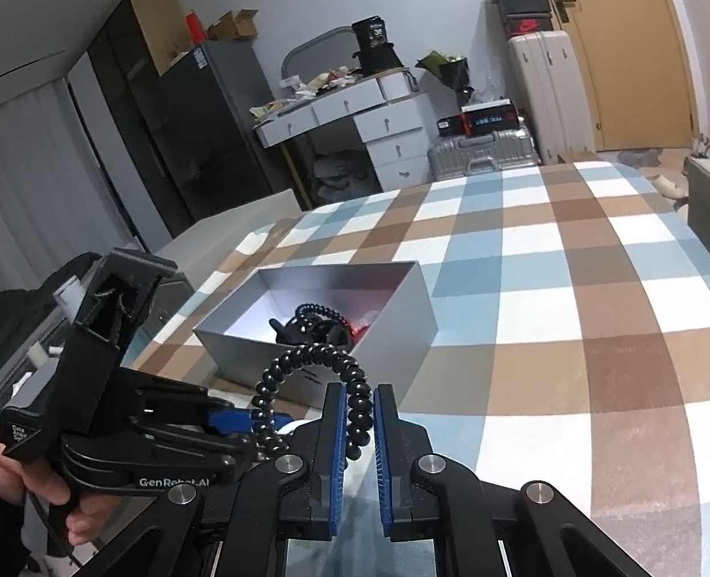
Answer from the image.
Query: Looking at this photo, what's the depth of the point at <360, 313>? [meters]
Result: The camera is 0.301 m from the point at <360, 313>.
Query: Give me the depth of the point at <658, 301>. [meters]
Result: I'd say 0.191 m.
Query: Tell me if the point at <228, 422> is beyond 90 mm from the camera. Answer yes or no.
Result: yes
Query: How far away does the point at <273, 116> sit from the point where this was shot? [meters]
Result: Its depth is about 1.835 m.
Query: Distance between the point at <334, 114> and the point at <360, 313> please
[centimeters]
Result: Looks like 166.4 cm.
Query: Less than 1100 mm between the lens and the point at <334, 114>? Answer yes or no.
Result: no
